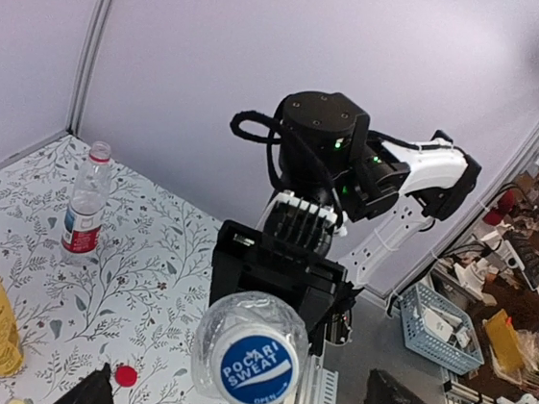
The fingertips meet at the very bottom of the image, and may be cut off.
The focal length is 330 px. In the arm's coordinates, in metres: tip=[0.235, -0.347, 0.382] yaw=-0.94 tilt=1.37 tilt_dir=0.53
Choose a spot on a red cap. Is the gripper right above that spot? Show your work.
Red cap: pixel (127, 376)
Spot straight below the gripper: (232, 396)
Offset right in the image: about -0.002 m
Offset up in the image: about 0.151 m
Image right, in the arm's axes = (cos(yaw), sin(yaw)) = (cos(-0.94), sin(-0.94)) = (0.590, -0.808)
Image up, in the arm's axes = (-sin(yaw), cos(yaw)) = (0.808, 0.590)
Move = offset right * image right + offset up * image up = -0.002 * (0.590, -0.808) + 0.151 * (0.808, 0.590) = (0.121, 0.091) m
Goal = tip + move = (0.235, -0.347) + (0.121, 0.091) = (0.356, -0.256) m
Distance to move = sqrt(0.121^2 + 0.091^2) = 0.151 m
Lined up (within 0.02 m)? 0.151 >= 0.02, so no
